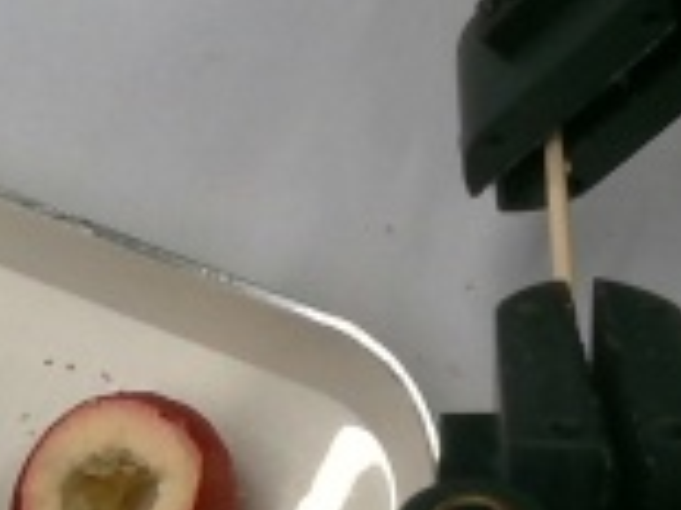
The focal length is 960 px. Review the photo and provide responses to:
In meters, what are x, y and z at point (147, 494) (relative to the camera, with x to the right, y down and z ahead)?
(-0.027, 0.035, 0.142)

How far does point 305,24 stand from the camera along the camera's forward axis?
7.73 inches

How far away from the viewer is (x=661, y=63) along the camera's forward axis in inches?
4.78

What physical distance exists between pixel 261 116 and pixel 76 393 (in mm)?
61

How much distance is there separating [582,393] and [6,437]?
4.53 inches

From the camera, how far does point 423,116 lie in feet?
0.602

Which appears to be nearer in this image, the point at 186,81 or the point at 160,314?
the point at 160,314

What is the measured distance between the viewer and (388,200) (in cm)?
17.7

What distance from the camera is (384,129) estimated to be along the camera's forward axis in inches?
7.22

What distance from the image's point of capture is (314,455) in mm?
156

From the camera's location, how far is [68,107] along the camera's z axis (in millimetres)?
195

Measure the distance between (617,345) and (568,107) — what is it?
5.0 centimetres

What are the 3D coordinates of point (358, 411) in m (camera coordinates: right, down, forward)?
(0.003, 0.025, 0.156)

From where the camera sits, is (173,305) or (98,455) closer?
(98,455)

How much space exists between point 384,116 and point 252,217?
32 millimetres

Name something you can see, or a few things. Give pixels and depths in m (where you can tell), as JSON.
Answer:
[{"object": "thin wooden skewer", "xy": [560, 230]}, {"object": "white tray", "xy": [98, 252], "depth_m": 0.162}]

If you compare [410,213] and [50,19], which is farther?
[50,19]

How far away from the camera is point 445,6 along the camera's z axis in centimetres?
19.3
